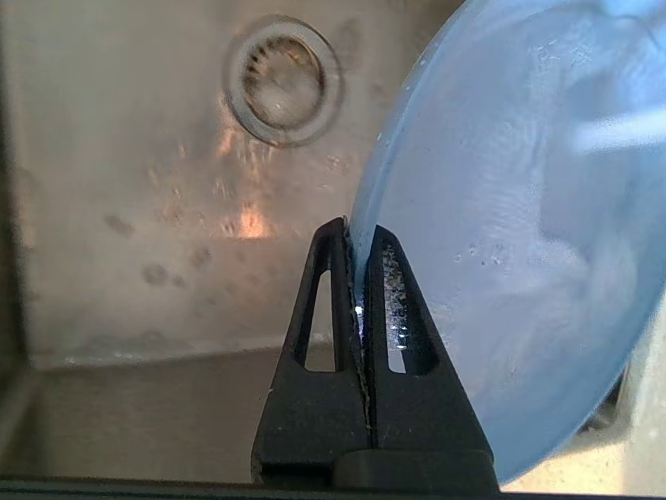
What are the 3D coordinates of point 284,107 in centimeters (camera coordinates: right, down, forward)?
(-4.7, -13.9, 43.5)

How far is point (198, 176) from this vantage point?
1.366 ft

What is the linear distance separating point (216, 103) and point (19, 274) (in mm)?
231

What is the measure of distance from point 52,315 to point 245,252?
18.5 cm

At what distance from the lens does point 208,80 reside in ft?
1.321

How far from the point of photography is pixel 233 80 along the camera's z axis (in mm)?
411

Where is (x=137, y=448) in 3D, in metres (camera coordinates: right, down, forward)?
(-0.148, 0.149, 0.326)

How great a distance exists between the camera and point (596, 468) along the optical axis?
0.397 m

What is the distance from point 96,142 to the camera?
1.235ft

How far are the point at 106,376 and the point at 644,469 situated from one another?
1.619 feet

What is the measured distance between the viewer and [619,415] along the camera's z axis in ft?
1.269

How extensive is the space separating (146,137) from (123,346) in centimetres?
19.7

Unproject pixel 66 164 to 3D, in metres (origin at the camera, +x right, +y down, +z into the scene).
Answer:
(-0.229, -0.073, 0.371)

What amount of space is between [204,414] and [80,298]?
0.157m

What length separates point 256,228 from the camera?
1.467ft

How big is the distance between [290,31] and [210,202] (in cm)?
17.8

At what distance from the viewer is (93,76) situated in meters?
0.364

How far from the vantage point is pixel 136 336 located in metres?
0.420
